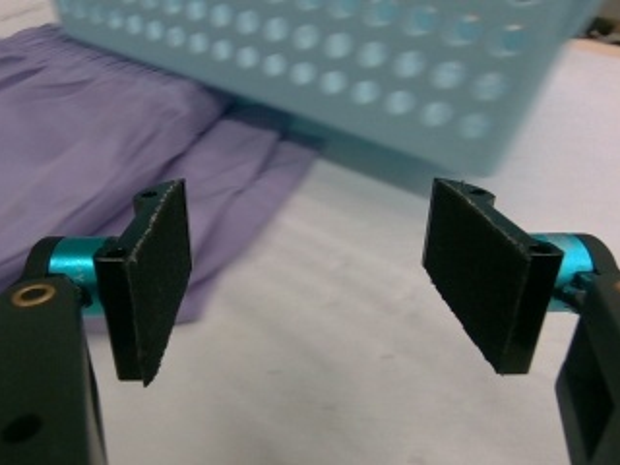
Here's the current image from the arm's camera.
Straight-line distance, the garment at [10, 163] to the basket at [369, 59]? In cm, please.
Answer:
18.1 centimeters.
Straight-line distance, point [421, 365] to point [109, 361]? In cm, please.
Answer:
10.6 centimeters.
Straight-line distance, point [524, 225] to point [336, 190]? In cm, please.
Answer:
8.6 centimeters.
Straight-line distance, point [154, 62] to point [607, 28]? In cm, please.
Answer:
229.4 centimeters.
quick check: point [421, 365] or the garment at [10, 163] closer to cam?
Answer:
Point [421, 365].
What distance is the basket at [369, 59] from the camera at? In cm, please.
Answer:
18.2 centimeters.
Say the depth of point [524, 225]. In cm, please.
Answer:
19.8 centimeters.
